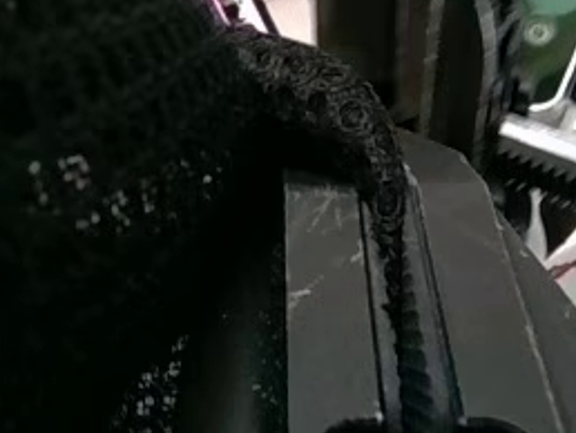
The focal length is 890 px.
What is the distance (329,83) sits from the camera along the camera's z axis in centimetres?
7.8

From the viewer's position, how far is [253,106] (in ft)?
0.256

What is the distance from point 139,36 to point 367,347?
0.029 m

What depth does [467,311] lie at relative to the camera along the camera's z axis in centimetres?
6.7

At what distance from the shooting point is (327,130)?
0.076 meters

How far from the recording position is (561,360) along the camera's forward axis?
0.219 feet

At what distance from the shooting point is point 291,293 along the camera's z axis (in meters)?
0.066

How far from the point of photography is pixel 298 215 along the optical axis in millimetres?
71

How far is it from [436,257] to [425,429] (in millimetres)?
14

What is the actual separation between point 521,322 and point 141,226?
1.17 inches

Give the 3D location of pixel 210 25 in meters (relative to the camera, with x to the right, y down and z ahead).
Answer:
(-0.007, -0.017, 0.077)

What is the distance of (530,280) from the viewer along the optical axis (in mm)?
71

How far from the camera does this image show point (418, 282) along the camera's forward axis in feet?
0.224

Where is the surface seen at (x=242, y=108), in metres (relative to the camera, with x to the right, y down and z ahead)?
(-0.004, -0.010, 0.077)

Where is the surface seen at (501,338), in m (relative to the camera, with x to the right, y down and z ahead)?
(0.016, 0.009, 0.066)
